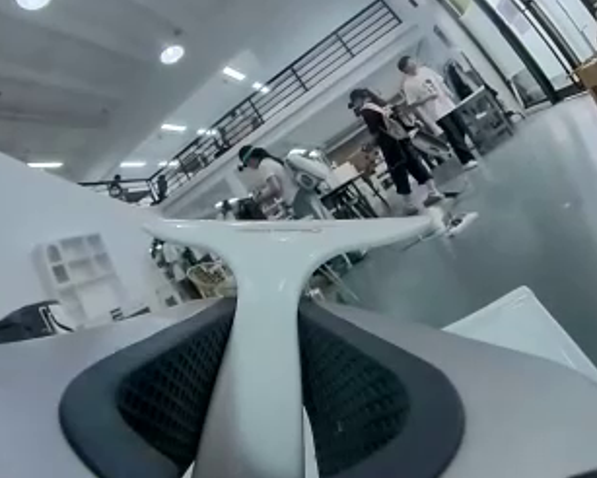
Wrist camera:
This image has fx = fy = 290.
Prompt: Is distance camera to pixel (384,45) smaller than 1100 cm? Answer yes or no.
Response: Yes

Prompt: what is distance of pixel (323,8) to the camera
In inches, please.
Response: 194.8 in

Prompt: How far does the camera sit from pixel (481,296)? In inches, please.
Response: 46.8 in

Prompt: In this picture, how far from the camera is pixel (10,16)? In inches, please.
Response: 98.6 in

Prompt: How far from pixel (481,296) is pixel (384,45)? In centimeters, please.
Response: 548.9 cm

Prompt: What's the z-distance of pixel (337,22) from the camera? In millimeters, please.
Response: 5006 mm

